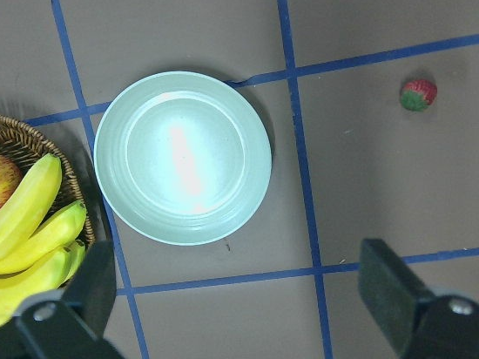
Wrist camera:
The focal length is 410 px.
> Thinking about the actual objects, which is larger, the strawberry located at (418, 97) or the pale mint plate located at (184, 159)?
The pale mint plate
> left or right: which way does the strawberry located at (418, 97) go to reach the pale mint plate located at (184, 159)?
Left
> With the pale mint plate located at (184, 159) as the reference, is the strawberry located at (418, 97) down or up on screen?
Up
